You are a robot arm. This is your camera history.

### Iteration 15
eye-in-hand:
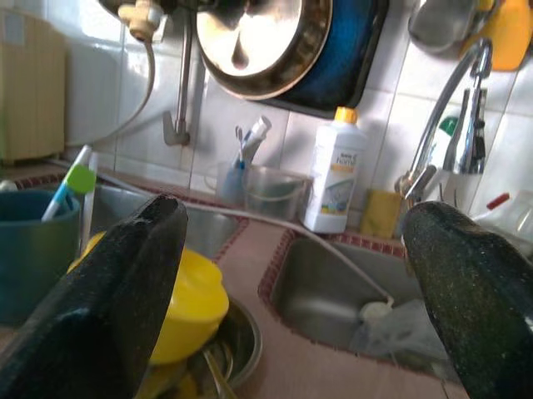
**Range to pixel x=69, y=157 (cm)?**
79.0


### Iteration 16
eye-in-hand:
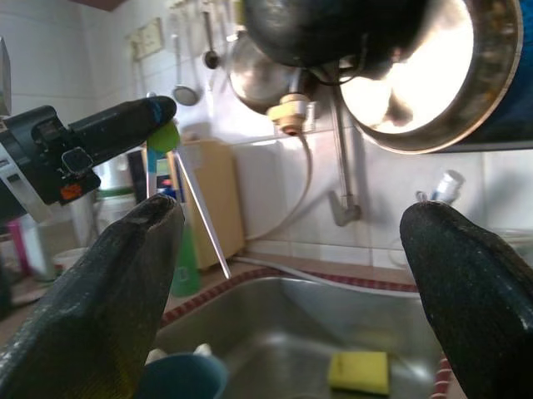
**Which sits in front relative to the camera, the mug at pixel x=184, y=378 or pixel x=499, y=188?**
mug at pixel x=184, y=378

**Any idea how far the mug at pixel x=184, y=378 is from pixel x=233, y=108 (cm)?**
64.4


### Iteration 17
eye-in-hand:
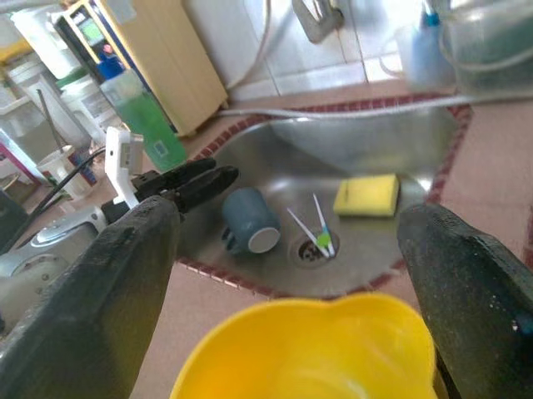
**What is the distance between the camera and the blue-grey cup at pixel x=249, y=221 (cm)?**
55.4


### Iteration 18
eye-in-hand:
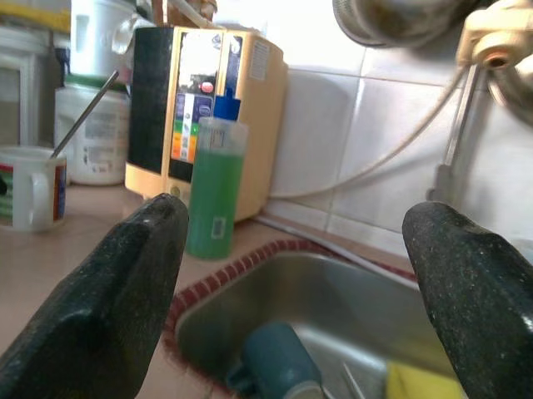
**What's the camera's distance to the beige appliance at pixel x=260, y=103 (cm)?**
49.8

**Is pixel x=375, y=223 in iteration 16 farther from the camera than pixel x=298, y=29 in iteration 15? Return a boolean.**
True

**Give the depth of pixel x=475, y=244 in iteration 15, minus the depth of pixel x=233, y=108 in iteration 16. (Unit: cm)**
-73.3

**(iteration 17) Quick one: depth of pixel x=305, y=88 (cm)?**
62.5

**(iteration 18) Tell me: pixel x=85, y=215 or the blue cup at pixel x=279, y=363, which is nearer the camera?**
blue cup at pixel x=279, y=363

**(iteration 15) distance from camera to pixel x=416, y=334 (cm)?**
51.4

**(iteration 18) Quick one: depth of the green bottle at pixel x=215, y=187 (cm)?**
39.4

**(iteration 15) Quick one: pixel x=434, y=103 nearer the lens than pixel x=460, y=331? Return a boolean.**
False

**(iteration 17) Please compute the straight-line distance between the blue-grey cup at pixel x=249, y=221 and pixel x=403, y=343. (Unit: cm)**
40.9

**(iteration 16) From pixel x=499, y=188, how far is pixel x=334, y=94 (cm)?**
31.5

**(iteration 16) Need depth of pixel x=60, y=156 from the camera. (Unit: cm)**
20.0

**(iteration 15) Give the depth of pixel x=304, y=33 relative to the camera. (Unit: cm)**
56.2

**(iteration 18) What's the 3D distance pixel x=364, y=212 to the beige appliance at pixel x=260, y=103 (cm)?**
25.4

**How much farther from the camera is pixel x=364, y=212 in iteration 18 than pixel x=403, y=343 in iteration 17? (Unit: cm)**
41.7

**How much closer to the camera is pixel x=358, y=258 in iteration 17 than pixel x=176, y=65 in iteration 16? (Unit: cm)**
39.4

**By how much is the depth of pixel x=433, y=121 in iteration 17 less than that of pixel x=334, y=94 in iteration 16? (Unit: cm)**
20.7

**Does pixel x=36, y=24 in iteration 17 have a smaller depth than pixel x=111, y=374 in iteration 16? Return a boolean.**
False

